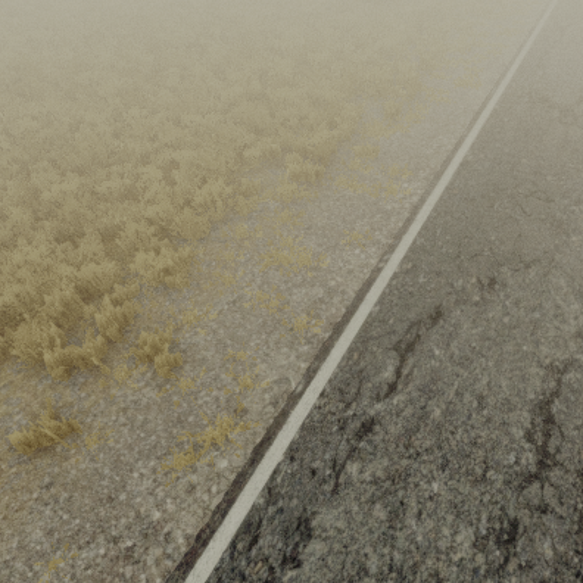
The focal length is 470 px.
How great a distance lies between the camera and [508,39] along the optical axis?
14.6 metres

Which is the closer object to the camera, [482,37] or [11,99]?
[11,99]

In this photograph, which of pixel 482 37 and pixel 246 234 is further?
pixel 482 37

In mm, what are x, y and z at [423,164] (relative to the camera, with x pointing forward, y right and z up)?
(9291, 2712, 2611)

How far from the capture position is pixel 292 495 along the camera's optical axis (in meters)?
4.75

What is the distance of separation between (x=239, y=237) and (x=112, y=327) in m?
2.55

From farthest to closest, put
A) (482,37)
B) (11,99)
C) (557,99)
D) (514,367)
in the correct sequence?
(482,37) > (11,99) > (557,99) > (514,367)

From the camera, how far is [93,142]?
9.78 meters

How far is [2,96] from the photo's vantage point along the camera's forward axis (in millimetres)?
12108

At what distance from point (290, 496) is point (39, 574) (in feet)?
7.68

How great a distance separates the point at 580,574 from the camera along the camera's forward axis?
3989 mm

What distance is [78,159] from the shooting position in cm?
946

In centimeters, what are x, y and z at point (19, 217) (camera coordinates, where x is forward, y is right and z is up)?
(795, -435, 123)

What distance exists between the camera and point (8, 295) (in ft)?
22.0

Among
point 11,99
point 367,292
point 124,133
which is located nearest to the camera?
point 367,292

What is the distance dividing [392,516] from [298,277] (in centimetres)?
365

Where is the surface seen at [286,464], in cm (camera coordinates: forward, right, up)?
(498, -3, -177)

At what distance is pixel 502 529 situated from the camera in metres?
4.29

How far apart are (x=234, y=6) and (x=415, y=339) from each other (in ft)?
50.5

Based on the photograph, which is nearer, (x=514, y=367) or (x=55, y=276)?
(x=514, y=367)

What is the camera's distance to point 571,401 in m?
5.12

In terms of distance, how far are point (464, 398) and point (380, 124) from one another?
23.3 feet

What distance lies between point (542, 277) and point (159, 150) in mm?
7860
